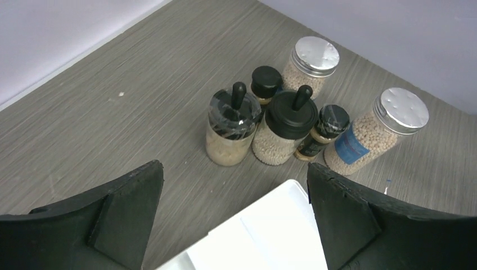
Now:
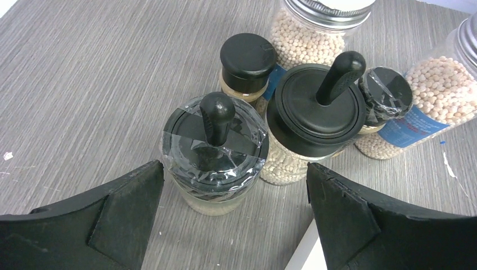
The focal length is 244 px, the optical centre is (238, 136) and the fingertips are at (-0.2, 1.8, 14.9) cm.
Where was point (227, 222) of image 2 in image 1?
[225, 171]
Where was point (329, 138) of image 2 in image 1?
[292, 128]
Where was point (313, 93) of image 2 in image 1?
[290, 103]
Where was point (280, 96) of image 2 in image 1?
[273, 101]
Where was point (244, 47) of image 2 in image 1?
[266, 73]
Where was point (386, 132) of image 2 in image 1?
[340, 150]
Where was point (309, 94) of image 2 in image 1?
[289, 103]
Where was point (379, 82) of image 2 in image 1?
[331, 111]
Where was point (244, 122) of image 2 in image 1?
[251, 104]
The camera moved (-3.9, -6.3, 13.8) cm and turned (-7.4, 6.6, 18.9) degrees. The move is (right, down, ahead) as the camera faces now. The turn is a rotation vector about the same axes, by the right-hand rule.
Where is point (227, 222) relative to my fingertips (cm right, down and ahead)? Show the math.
Match in image 1: (225, 171)
Lens distortion: small
Without the rotation = (225, 171) rotated by (7.4, -6.6, -18.9) degrees = (204, 147)
Parallax in y = 147 - 222 = -75 px
Pixels from centre = 147 - 136 = 11 px
Depth = (focal length * move down - pixels from centre * move ahead) / parallax = (244 * (-6.3) - 11 * 13.8) / (-75) = (-1537.2 - 151.8) / (-75) = -1689 / (-75) = 22.5 cm
Right of the camera = (x - centre x) * depth / focal length = (227 - 238) * 22.5 / 244 = -1.0 cm
Down from the camera = (y - centre y) * depth / focal length = (222 - 136) * 22.5 / 244 = 7.9 cm
From the fingertips = (right, down, depth) - fingertips = (-1.0, 7.9, 22.5) - (-0.2, 1.8, 14.9) = (-0.8, 6.1, 7.6) cm
Would closing now pinch that exact spot? no
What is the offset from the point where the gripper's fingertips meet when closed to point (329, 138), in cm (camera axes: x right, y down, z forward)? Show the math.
Match in image 1: (292, 128)
Lens distortion: small
Without the rotation = (292, 128) rotated by (7.4, -6.6, -18.9) degrees = (254, 85)
Parallax in x = 254 - 329 = -75 px
Pixels from centre = 254 - 238 = 16 px
Depth = (focal length * move right - pixels from centre * move ahead) / parallax = (244 * (-3.9) - 16 * 13.8) / (-75) = (-951.6 - 220.8) / (-75) = -1172.4 / (-75) = 15.6 cm
Right of the camera = (x - centre x) * depth / focal length = (329 - 238) * 15.6 / 244 = 5.8 cm
Down from the camera = (y - centre y) * depth / focal length = (138 - 136) * 15.6 / 244 = 0.1 cm
From the fingertips = (right, down, depth) - fingertips = (5.8, 0.1, 15.6) - (-0.2, 1.8, 14.9) = (6.0, -1.7, 0.7) cm
Would closing now pinch that exact spot? no
